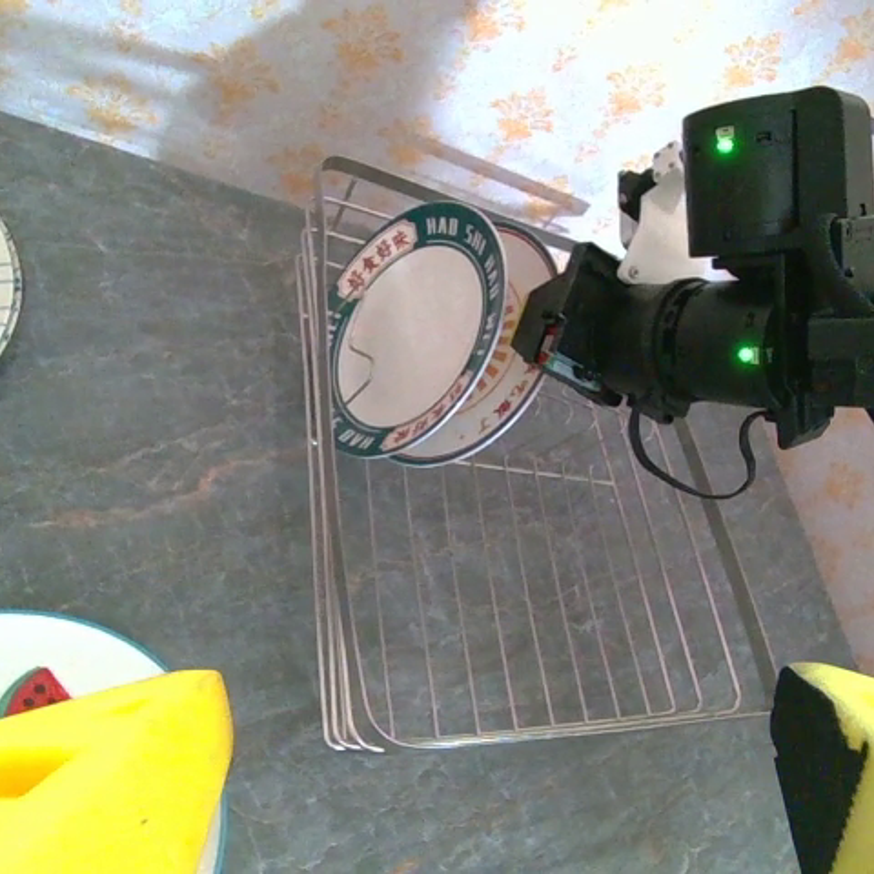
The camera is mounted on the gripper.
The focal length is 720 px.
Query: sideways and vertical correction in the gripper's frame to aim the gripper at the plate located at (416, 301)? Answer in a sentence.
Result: It's 2.2 inches to the left and 2.1 inches down.
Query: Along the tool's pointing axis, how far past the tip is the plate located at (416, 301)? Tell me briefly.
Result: 15.8 inches or so.
